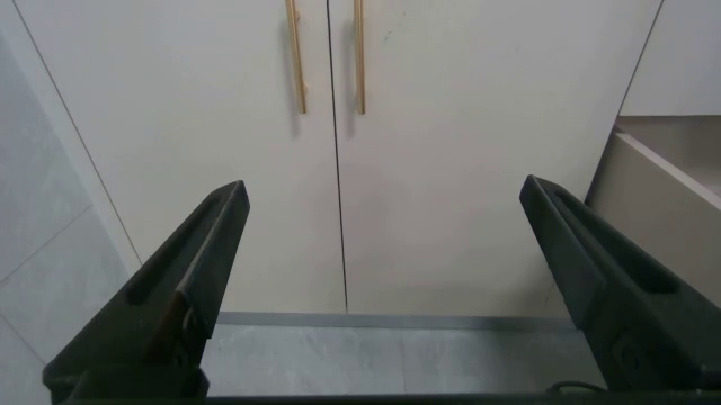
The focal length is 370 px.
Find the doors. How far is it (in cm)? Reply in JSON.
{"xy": [451, 135], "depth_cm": 54.7}
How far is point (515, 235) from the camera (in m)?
0.653
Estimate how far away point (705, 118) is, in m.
0.531
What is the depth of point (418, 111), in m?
0.528
